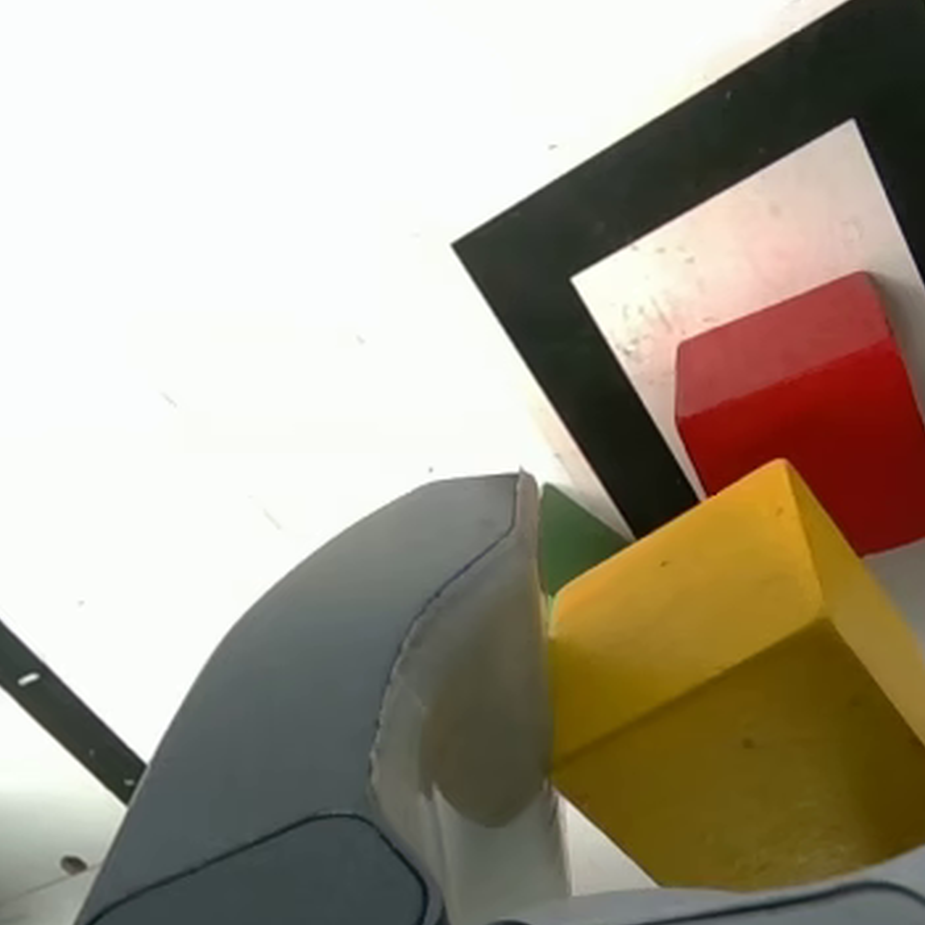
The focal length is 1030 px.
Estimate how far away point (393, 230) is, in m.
0.213
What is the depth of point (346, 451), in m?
0.243
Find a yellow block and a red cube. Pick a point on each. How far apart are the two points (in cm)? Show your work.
Yellow block: pixel (749, 726), depth: about 11.3 cm
Red cube: pixel (802, 380), depth: about 17.8 cm
Difference across the image: about 5.5 cm
Depth difference = 17.8 - 11.3 = 6.5 cm
Straight-line distance = sqrt(difference across the image^2 + depth difference^2) = sqrt(5.5^2 + 6.5^2) = 8.5 cm
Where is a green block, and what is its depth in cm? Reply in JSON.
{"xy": [581, 541], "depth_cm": 23.6}
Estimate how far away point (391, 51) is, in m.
0.194
